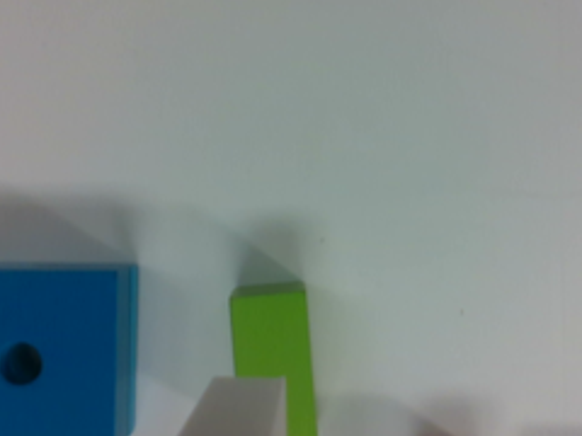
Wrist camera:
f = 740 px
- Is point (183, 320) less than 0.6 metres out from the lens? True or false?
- True.
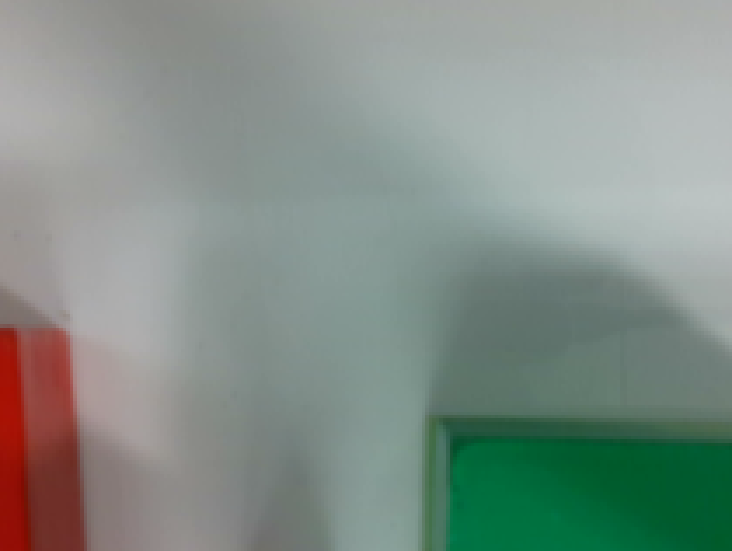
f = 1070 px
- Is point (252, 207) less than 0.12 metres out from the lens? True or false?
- False.
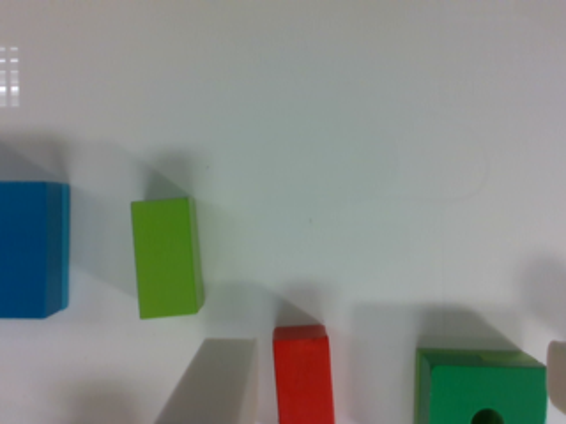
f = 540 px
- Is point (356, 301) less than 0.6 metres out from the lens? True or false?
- True.
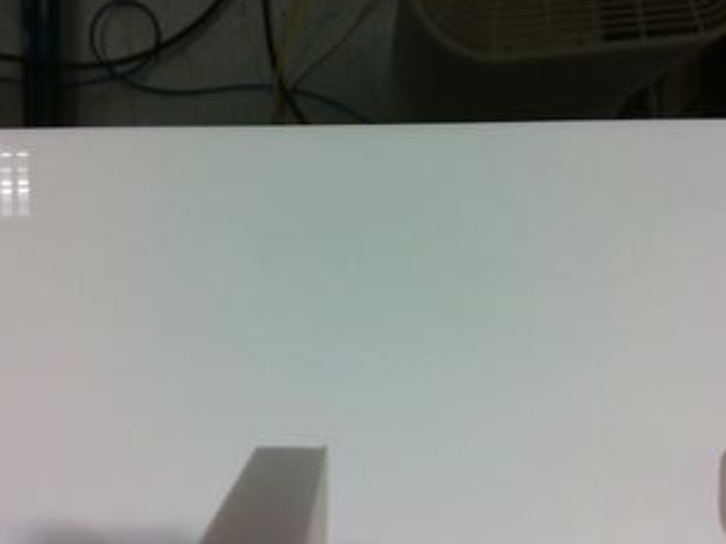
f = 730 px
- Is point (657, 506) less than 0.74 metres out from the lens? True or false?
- True.
